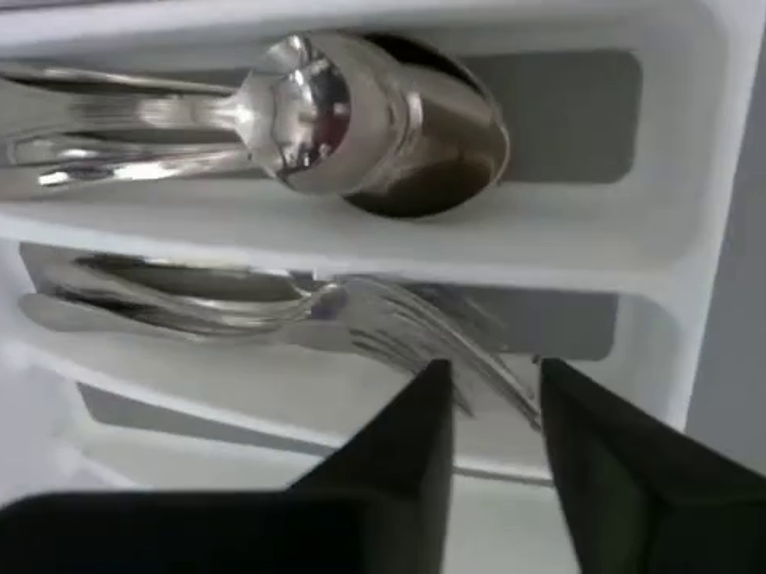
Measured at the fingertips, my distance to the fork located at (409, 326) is 5.0 centimeters.
